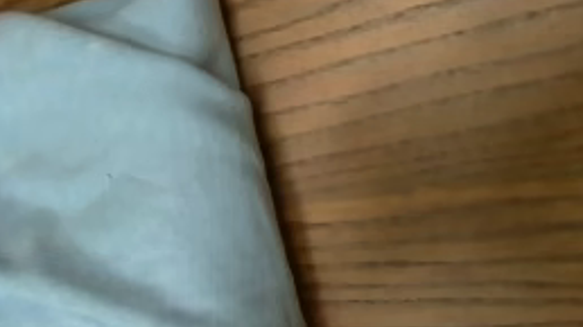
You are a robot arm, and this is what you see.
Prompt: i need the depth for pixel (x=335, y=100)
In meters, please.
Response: Depth: 0.224 m.

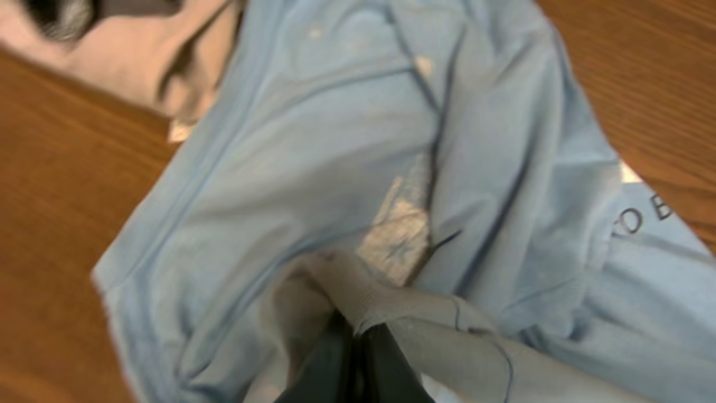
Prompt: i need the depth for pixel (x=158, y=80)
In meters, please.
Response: Depth: 0.187 m.

